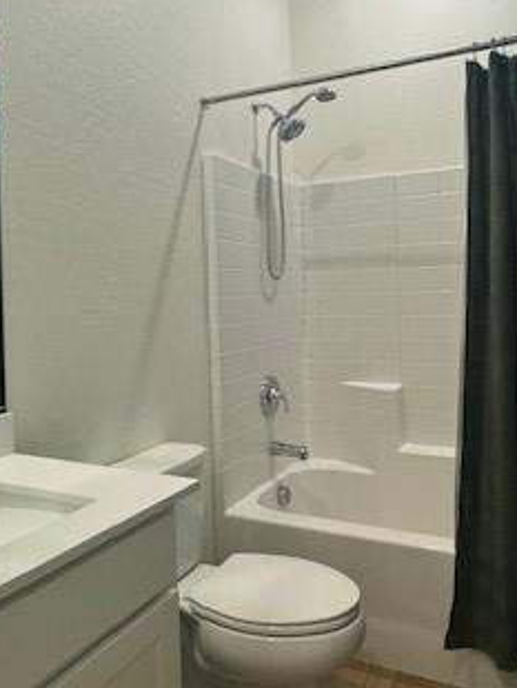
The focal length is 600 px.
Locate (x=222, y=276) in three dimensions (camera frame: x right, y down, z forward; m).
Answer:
(-0.12, -0.26, 2.21)

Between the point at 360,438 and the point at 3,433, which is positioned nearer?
the point at 3,433

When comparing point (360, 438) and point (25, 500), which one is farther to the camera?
point (360, 438)

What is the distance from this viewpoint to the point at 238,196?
231 cm

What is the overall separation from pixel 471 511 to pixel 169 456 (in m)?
0.94

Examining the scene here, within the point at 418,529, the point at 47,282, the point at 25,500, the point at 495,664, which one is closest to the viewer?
the point at 25,500

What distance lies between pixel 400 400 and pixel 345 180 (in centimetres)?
101

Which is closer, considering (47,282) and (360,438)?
(47,282)

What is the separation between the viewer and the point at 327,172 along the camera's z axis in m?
2.72

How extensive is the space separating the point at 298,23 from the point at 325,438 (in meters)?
1.93

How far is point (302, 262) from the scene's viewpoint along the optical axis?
9.09 ft

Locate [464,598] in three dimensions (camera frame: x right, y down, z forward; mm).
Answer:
(635, 763, 1867)

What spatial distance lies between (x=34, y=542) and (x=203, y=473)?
1.11 metres

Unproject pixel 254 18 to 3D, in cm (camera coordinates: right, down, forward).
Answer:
(-1, -136, 241)

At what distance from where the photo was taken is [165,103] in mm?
1887

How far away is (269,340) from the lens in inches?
99.5

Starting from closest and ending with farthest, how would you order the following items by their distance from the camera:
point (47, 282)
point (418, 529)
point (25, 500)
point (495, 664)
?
point (25, 500) < point (47, 282) < point (495, 664) < point (418, 529)

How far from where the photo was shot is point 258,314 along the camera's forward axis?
2.45 metres

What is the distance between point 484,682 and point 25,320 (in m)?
1.70

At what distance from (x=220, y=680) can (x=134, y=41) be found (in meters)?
1.84

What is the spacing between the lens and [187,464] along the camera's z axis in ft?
5.77

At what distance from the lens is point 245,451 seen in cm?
234

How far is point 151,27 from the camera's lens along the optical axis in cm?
182
